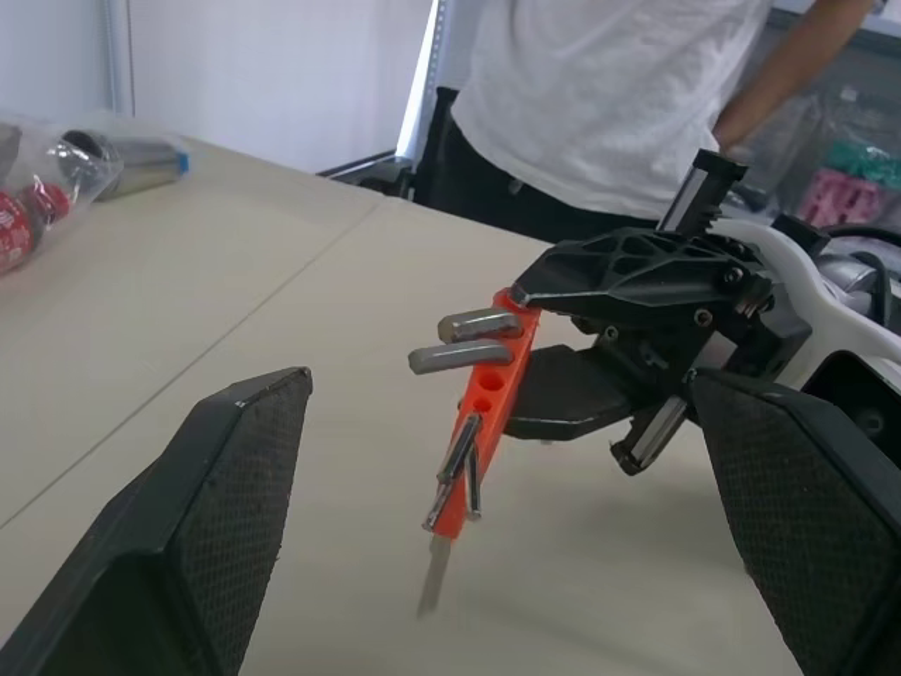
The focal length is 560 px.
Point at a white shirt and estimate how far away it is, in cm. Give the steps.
Location: (593, 99)
Opposite edges: (454, 109), (721, 109)
Apparent span = 721 - 454 = 267 px
True span: about 37.9 cm
Distance from the camera = focal length * true span / apparent span = 560 * 37.9 / 267 = 79.5 cm
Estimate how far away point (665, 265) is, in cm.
14.8
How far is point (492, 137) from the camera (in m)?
0.812
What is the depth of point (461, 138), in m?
0.862
